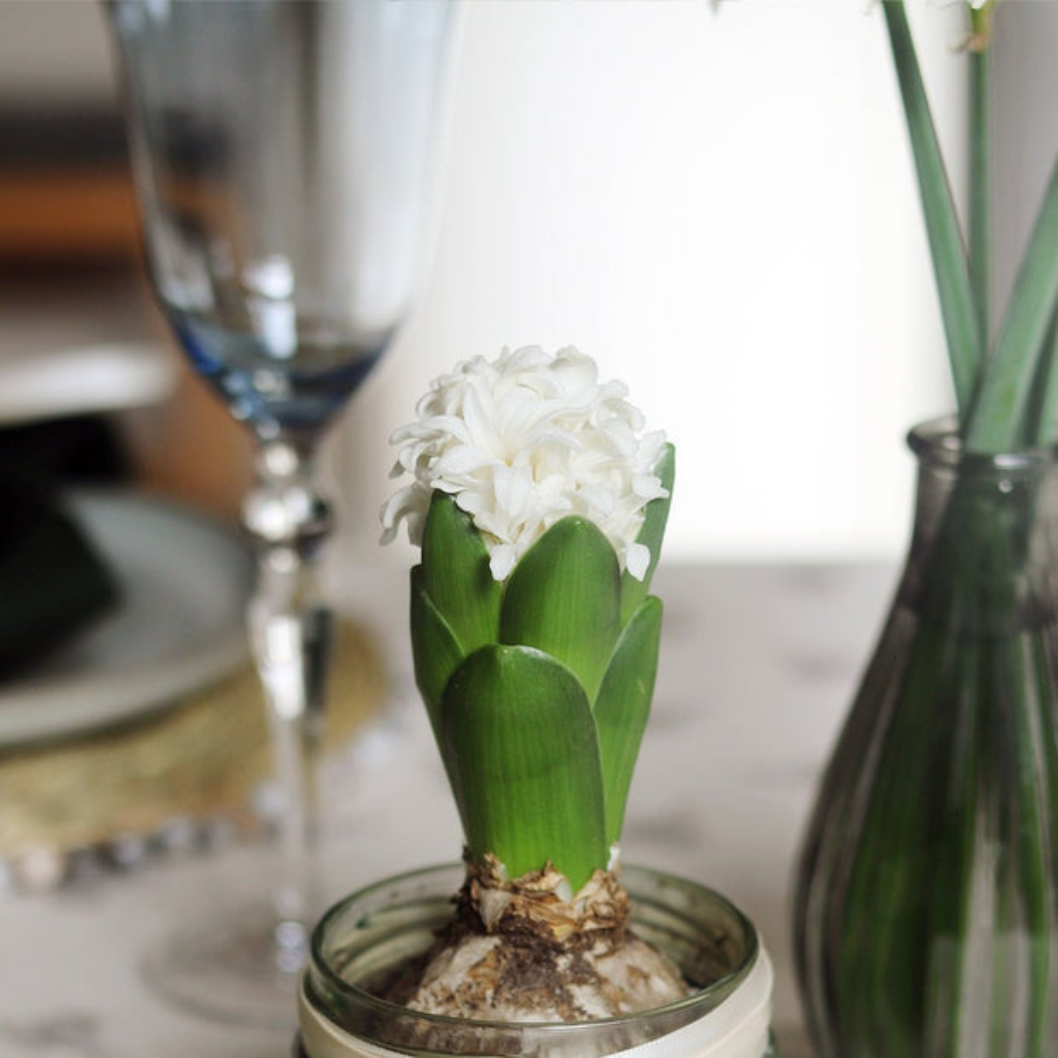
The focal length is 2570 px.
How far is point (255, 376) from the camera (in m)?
0.621
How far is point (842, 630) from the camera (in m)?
0.853
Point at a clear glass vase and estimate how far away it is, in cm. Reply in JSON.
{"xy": [430, 905], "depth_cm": 45.5}
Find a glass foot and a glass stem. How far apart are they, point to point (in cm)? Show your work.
Glass foot: pixel (232, 968), depth ≈ 63.0 cm
Glass stem: pixel (289, 666), depth ≈ 65.2 cm
Difference across the image ≈ 7.4 cm
Depth difference = 65.2 − 63.0 = 2.2 cm
Straight-line distance = √(difference across the image² + depth difference²) = √(7.4² + 2.2²) = 7.7 cm
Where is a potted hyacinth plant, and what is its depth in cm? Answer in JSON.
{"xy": [536, 748], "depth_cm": 41.1}
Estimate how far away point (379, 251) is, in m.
0.632
